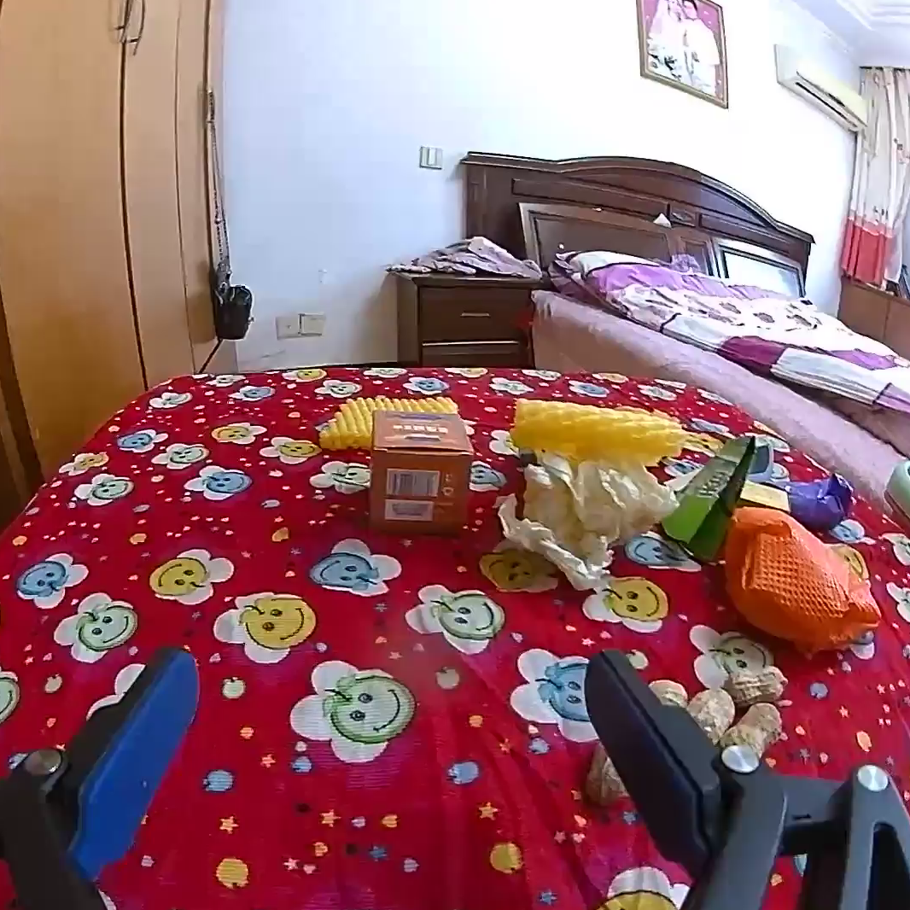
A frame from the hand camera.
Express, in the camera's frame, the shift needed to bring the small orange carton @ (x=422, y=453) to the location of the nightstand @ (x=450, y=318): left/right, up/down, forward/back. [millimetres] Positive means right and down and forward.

(+173, -601, +1433)

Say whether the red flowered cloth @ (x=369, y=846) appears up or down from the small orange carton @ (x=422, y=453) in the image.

down

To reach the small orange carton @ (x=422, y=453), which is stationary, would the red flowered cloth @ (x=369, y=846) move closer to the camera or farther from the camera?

farther

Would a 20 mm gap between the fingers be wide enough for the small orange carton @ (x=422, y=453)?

No.

